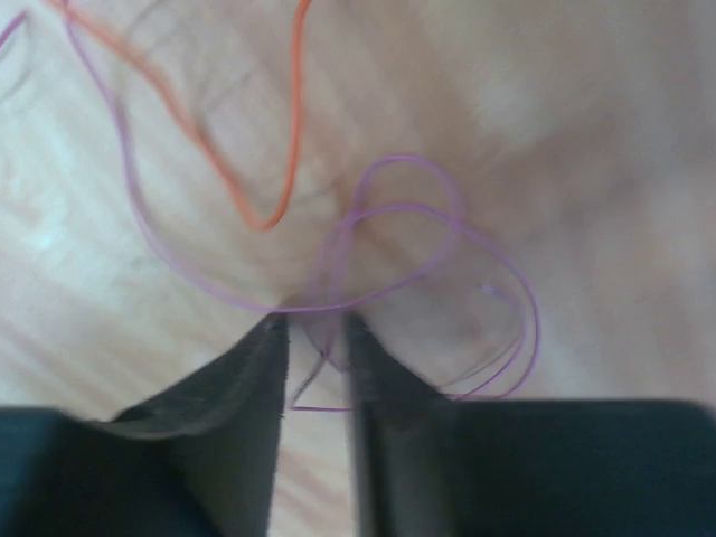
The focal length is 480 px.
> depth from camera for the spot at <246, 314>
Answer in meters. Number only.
0.150
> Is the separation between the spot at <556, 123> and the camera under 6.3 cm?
no
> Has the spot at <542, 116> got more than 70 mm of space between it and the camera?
yes
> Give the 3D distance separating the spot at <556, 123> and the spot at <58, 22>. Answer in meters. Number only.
0.116
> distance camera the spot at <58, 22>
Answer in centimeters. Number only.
10.2
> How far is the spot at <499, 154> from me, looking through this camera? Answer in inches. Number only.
4.7
